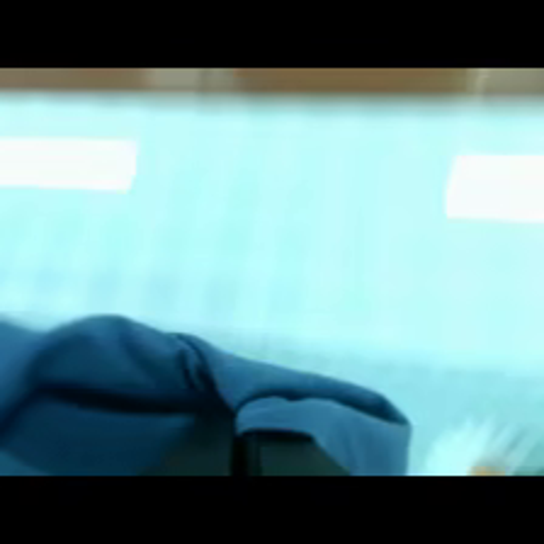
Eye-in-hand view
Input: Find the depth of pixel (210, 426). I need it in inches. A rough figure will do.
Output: 6 in
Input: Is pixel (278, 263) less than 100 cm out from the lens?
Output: yep
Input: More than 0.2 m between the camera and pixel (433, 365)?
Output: yep
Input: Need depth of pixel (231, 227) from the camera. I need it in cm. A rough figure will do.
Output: 72 cm
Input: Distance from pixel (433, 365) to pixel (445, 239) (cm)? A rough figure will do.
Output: 16 cm
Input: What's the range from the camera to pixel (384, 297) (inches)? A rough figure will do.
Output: 25 in
